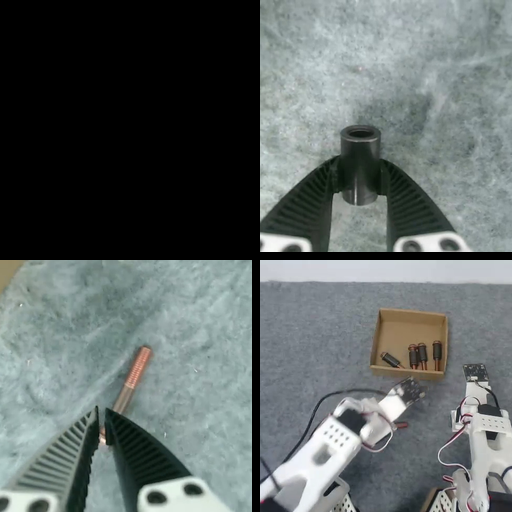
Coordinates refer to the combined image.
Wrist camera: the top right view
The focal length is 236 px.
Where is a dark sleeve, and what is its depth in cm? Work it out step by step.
Pixel: (359, 150)
Opposite edges: (360, 125), (360, 205)
Span in the image = 205 - 125 = 80 px
Real span ~ 4.0 cm
Distance = focal length * real span / span in the image = 236 * 4.0 / 80 = 11.8 cm
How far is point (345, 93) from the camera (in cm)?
12.7
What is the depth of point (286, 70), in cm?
12.4
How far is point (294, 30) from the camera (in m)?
0.12
